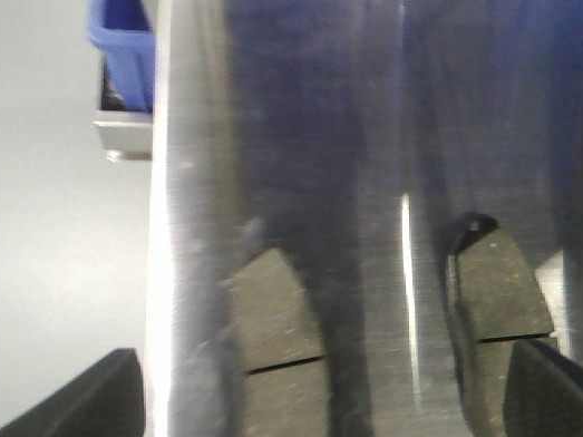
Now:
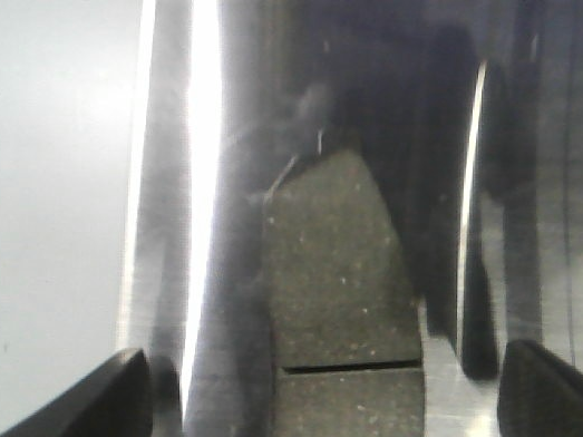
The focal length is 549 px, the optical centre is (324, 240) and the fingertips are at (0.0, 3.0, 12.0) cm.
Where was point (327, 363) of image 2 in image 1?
[270, 364]
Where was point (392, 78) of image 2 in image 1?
[297, 209]
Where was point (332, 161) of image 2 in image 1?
[265, 254]
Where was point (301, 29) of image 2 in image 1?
[243, 191]
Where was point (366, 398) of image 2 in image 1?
[293, 380]
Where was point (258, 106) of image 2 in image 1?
[221, 233]
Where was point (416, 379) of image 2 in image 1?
[320, 367]
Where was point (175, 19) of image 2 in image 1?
[171, 191]
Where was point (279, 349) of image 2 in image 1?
[242, 359]
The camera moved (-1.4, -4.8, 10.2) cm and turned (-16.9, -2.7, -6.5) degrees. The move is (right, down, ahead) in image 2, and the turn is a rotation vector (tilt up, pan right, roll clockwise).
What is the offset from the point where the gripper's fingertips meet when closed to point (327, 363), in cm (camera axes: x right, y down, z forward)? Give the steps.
In image 1: (270, 364)
Lens distortion: small
Corrected for the turn = (270, 364) rotated by (16.9, 2.7, 6.5) degrees = (293, 195)
Shift in y = 195 - 363 = -168 px
Pixels from centre = 195 - 240 = -45 px
Depth = (focal length * move down - pixels from centre * move ahead) / shift = (549 * (-4.8) - (-45) * 10.2) / (-168) = (-2635.2 - (-459)) / (-168) = -2176.2 / (-168) = 13.0 cm
Right of the camera = (x - centre x) * depth / focal length = (327 - 324) * 13.0 / 549 = 0.1 cm
Down from the camera = (y - centre y) * depth / focal length = (363 - 240) * 13.0 / 549 = 2.9 cm
From the fingertips = (right, down, depth) - fingertips = (0.1, 2.9, 13.0) - (0.0, 3.0, 12.0) = (0.1, -0.1, 1.0) cm
Is that point where the fingertips would close? maybe
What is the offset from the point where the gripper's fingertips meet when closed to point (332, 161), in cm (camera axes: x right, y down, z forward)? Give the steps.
In image 1: (265, 254)
Lens distortion: small
Corrected for the turn = (265, 254) rotated by (16.9, 2.7, 6.5) degrees = (298, 83)
Shift in y = 83 - 161 = -78 px
Pixels from centre = 83 - 240 = -157 px
Depth = (focal length * move down - pixels from centre * move ahead) / shift = (549 * (-4.8) - (-157) * 10.2) / (-78) = (-2635.2 - (-1601.4)) / (-78) = -1033.8 / (-78) = 13.3 cm
Right of the camera = (x - centre x) * depth / focal length = (332 - 324) * 13.3 / 549 = 0.2 cm
Down from the camera = (y - centre y) * depth / focal length = (161 - 240) * 13.3 / 549 = -1.9 cm
From the fingertips = (right, down, depth) - fingertips = (0.2, -1.9, 13.3) - (0.0, 3.0, 12.0) = (0.2, -4.9, 1.3) cm
Is that point where the fingertips would close? no
